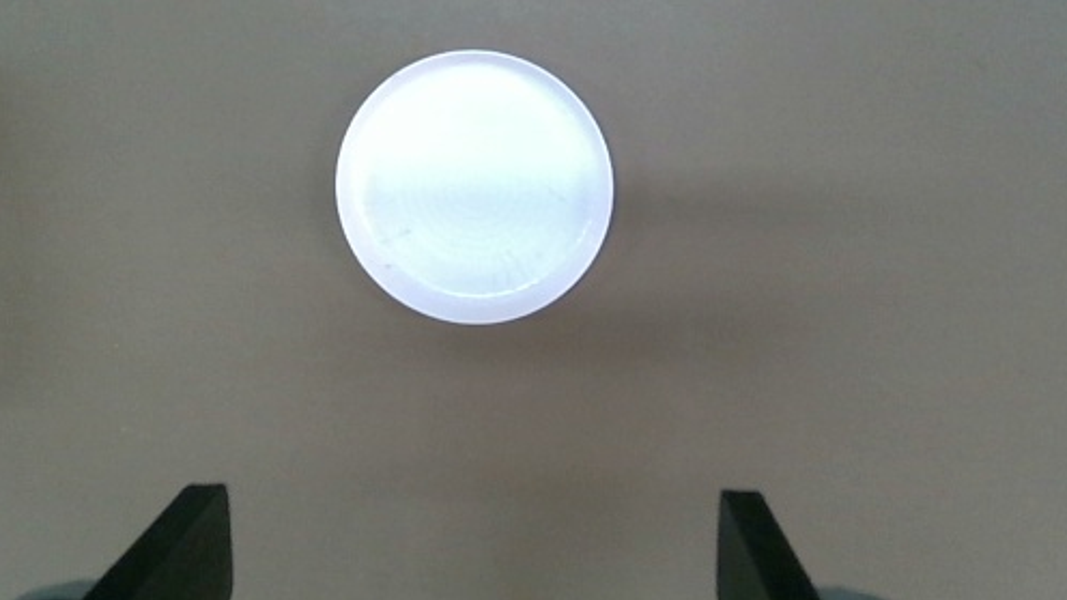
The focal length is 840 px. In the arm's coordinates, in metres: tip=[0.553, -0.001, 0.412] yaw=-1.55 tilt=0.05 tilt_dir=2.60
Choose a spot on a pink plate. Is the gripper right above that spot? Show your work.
Pink plate: pixel (476, 186)
Going straight down, the gripper lands at: (531, 198)
Offset right in the image ≈ -0.038 m
Offset up in the image ≈ 0.008 m
Image right, in the arm's axes = (cos(yaw), sin(yaw)) = (cos(-1.55), sin(-1.55)) = (0.021, -1.000)
Image up, in the arm's axes = (-sin(yaw), cos(yaw)) = (1.000, 0.021)
Move = offset right × image right + offset up × image up = -0.038 × (0.021, -1.000) + 0.008 × (1.000, 0.021) = (0.007, 0.038) m
Goal = tip + move = (0.553, -0.001) + (0.007, 0.038) = (0.560, 0.037) m
Distance to move = √(0.007² + 0.038²) = 0.039 m
Lined up (within 0.02 m)? 0.039 ≥ 0.02, so no
